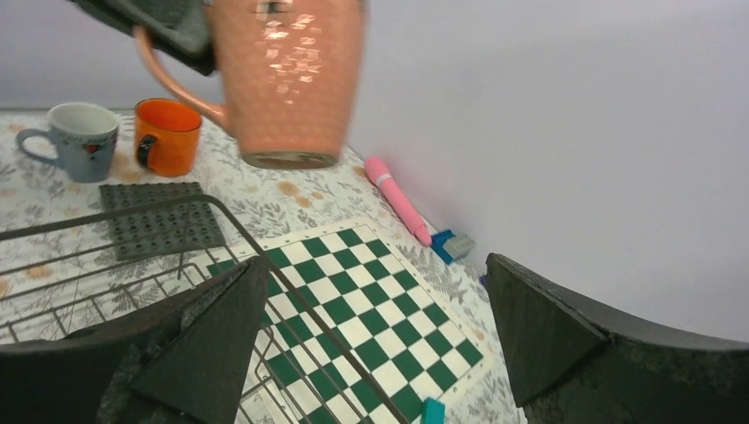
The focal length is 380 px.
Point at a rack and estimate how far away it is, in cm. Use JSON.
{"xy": [61, 299], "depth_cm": 38.5}
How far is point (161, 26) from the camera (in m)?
0.15
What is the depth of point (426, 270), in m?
0.68
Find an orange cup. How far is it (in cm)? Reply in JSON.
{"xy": [162, 158], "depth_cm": 54.5}
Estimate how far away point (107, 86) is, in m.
0.69
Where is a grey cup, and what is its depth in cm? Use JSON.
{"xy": [81, 134], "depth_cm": 44.5}
